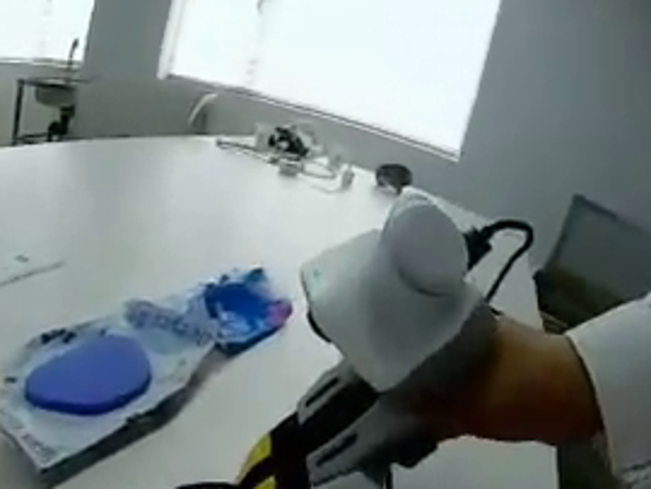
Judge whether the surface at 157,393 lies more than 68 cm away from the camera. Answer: no
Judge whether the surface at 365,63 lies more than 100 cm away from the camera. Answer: yes
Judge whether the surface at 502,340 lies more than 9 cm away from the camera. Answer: yes
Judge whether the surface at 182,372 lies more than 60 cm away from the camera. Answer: no
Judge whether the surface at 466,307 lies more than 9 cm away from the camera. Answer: yes
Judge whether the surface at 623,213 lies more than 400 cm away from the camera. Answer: no
